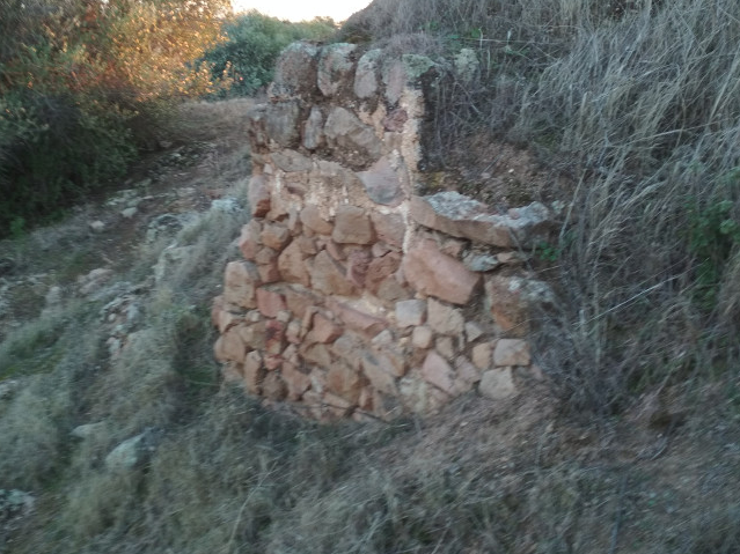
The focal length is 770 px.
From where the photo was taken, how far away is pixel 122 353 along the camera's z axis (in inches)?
187

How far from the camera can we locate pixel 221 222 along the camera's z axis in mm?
5718

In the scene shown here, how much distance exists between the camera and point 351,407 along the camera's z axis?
12.0 ft

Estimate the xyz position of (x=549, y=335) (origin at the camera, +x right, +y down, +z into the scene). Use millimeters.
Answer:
(638, 210, 2758)

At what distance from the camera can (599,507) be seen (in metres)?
2.29

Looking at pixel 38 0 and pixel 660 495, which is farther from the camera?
pixel 38 0

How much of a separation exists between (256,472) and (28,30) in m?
6.62

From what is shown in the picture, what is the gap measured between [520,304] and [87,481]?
91.7 inches

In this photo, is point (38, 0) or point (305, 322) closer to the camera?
point (305, 322)

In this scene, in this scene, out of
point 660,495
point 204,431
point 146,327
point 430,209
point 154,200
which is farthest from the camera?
point 154,200

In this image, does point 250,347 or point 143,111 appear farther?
point 143,111

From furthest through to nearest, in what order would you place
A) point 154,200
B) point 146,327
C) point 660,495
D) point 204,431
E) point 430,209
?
point 154,200 > point 146,327 > point 204,431 > point 430,209 > point 660,495

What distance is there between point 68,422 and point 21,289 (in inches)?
110

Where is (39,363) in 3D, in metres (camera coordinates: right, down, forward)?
(-2.30, 0.61, 5.27)

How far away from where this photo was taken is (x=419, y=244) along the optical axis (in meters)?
3.23

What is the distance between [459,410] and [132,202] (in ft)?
19.1

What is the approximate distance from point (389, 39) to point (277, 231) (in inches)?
44.6

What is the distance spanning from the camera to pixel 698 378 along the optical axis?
2.50 metres

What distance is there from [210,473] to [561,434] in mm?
1670

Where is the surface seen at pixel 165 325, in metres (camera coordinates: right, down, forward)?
(-1.24, 0.29, 4.59)

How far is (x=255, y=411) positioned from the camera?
12.8ft

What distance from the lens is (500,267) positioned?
297 centimetres

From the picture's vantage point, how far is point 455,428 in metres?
2.90
